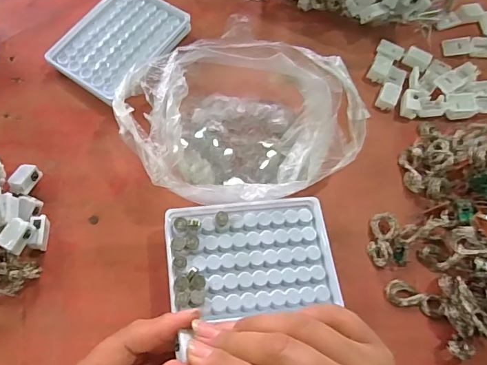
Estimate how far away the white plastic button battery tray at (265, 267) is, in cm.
33.9
